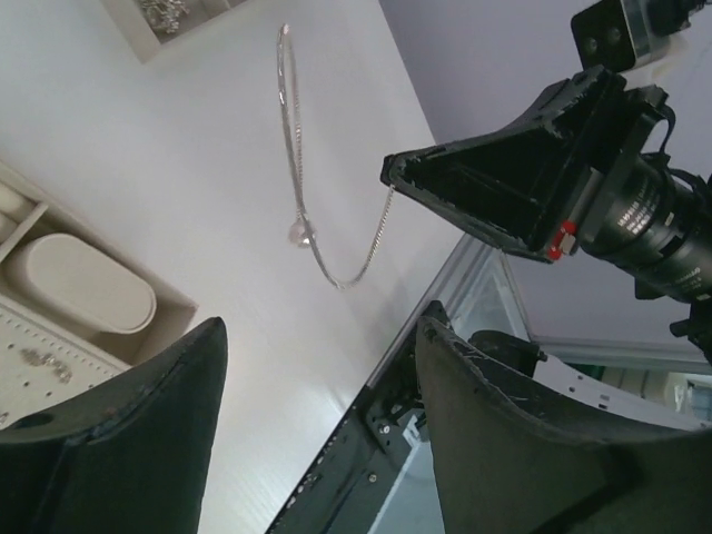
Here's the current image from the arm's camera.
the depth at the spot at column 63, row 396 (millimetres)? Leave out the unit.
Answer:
236
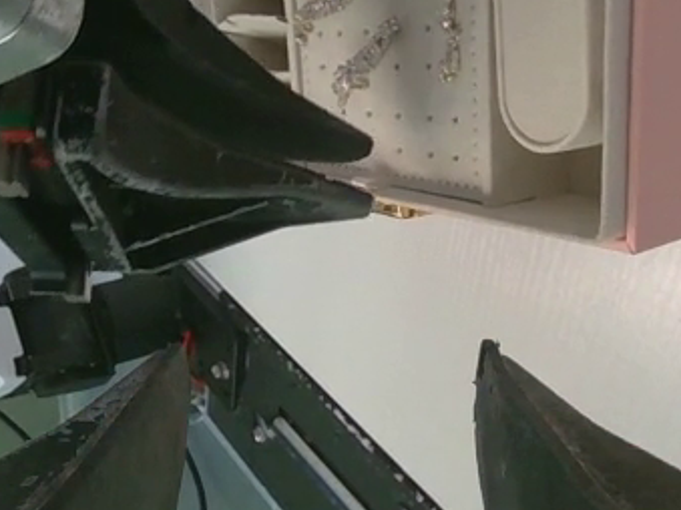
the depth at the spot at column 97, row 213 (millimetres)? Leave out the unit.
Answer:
216
